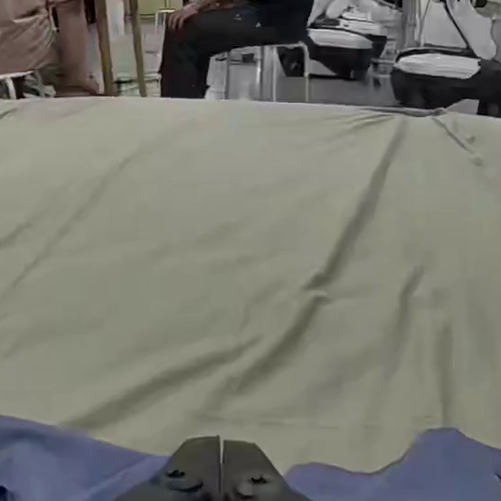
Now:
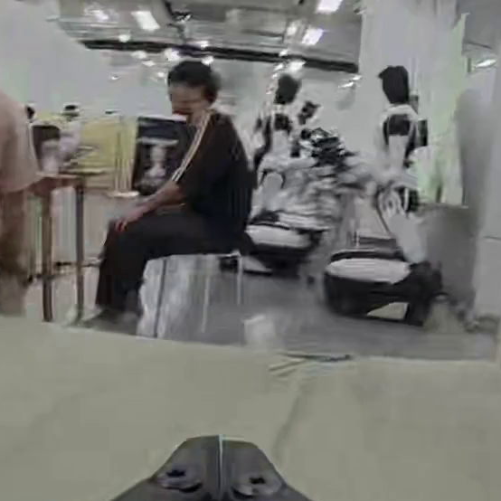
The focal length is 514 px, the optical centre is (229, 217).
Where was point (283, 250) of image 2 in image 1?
[347, 53]
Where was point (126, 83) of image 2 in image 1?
out of view
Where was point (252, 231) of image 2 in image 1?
[314, 34]
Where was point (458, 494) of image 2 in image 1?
out of view
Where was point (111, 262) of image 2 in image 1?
[172, 70]
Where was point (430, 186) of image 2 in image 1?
out of view
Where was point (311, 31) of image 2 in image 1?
out of view
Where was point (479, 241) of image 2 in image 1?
out of view
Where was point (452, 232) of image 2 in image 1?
out of view
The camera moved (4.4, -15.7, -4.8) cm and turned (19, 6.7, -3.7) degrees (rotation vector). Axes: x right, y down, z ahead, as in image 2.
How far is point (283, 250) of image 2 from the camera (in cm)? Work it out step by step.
Same point in image 1: (347, 53)
Lens distortion: too large to triangulate
Depth ≈ 385.5 cm
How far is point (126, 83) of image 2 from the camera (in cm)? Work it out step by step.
Same point in image 1: out of view, so can't triangulate
Depth ≈ 805.0 cm
